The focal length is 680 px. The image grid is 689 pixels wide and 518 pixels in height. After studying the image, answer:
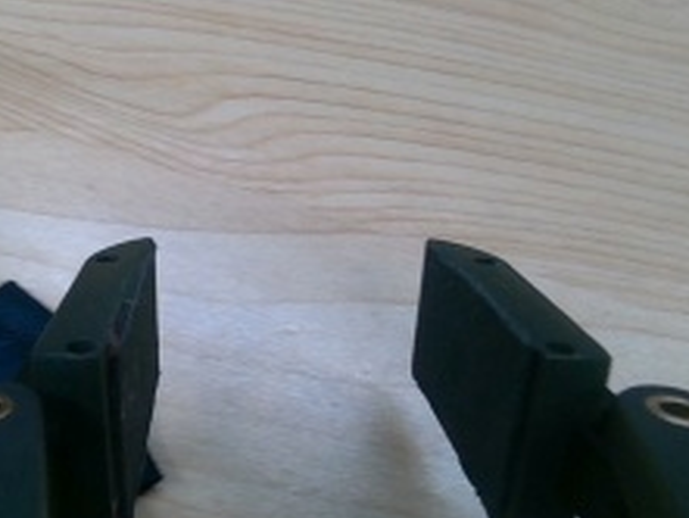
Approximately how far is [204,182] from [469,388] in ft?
0.26

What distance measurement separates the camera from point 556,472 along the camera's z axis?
7.8 cm

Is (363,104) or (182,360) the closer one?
(182,360)

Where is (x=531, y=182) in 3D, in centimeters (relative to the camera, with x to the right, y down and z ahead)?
(4.0, -1.7, 15.6)

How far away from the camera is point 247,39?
0.560 feet

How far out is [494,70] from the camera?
173 millimetres

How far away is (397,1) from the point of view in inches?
7.21

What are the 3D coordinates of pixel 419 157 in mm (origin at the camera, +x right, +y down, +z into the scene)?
(16, -22, 156)

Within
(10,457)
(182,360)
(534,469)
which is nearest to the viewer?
(10,457)

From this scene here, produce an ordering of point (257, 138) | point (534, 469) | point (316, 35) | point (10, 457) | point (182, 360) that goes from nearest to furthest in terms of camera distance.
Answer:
1. point (10, 457)
2. point (534, 469)
3. point (182, 360)
4. point (257, 138)
5. point (316, 35)

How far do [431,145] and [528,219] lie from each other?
0.088 ft

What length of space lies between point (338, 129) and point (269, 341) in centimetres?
5.5

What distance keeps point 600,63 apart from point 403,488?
0.12 m

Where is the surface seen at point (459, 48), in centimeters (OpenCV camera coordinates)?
(2.8, -5.2, 17.6)

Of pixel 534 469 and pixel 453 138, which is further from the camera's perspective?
pixel 453 138

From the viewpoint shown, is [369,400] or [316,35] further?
[316,35]

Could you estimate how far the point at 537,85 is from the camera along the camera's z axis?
0.563ft

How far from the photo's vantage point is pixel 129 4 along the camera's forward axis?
174 millimetres

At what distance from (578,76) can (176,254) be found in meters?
0.11

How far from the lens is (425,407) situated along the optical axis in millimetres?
126

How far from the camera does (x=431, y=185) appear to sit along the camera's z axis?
5.99 inches

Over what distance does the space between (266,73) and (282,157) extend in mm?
27

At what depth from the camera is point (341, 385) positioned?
126mm
